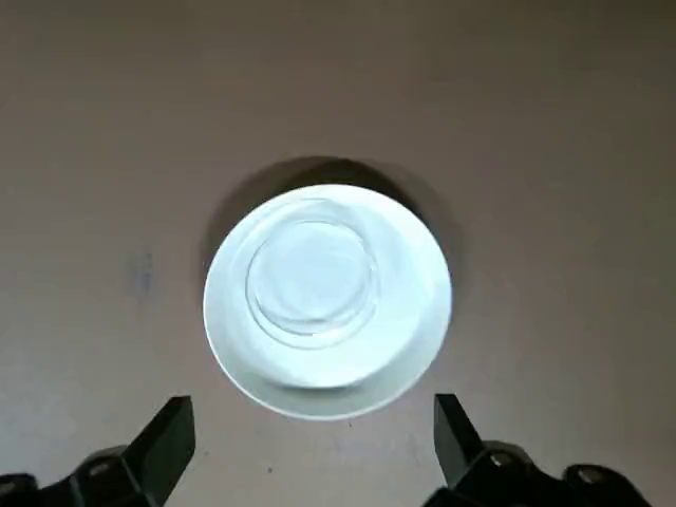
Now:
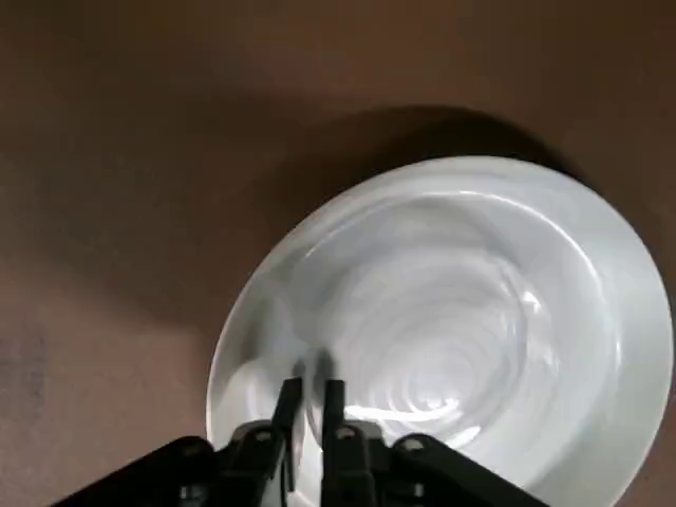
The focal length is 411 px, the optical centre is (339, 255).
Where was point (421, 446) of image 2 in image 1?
on the gripper
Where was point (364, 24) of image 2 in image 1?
[309, 108]
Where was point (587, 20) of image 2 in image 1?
[424, 105]
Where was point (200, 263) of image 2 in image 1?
[227, 221]
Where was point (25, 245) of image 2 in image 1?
[147, 209]
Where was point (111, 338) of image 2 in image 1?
[183, 256]
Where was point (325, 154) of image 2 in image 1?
[290, 169]
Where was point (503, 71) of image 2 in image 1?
[380, 129]
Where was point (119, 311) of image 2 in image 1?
[188, 243]
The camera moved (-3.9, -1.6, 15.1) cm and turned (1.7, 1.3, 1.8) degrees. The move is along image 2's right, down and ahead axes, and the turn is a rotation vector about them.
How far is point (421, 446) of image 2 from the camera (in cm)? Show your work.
Same point in image 1: it moves with the camera, so can't triangulate
Estimated depth ≈ 10.0 cm
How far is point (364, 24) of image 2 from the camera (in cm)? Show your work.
Same point in image 1: (309, 108)
Lens distortion: small
Without the rotation = (309, 108) rotated by (-1.7, -1.3, -1.8) degrees = (296, 122)
Disparity in y = 122 - 24 = 98 px
Pixels from centre = 122 - 255 = -133 px
Depth = (focal length * move down - pixels from centre * move ahead) / disparity = (411 * (-1.6) - (-133) * 15.1) / 98 = (-657.6 - (-2008.3)) / 98 = 1350.7 / 98 = 13.8 cm
